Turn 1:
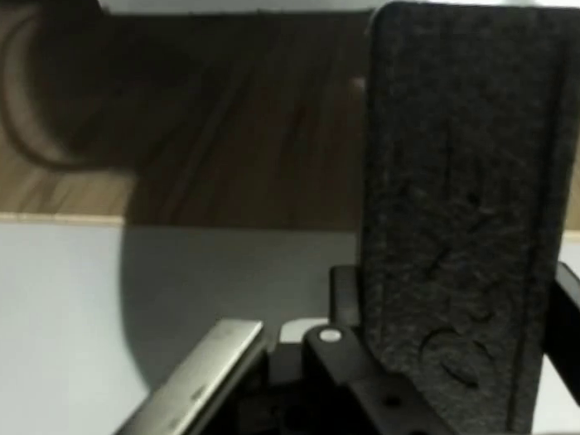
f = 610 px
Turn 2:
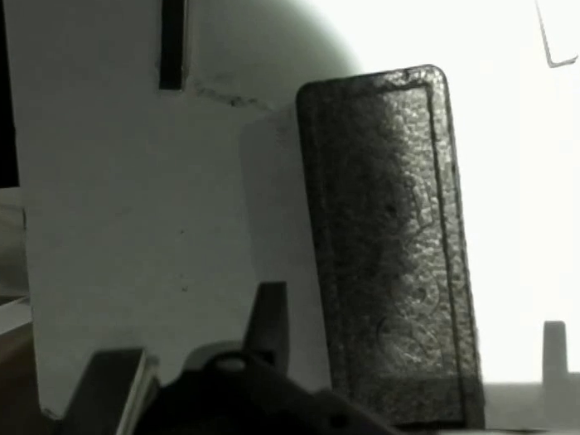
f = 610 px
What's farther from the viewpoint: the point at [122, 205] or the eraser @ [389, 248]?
the point at [122, 205]
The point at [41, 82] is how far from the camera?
10.4 inches
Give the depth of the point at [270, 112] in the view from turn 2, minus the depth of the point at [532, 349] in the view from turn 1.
3.3 inches
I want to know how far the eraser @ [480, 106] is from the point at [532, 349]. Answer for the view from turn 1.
2.5 inches
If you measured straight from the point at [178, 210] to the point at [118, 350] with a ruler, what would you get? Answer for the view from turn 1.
5.4 inches
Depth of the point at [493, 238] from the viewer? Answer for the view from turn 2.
8.4 inches
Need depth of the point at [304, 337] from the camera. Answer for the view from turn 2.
9.1 inches
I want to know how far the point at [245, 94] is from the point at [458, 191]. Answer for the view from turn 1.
20.3 inches
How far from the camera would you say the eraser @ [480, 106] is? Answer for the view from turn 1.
5.5 inches
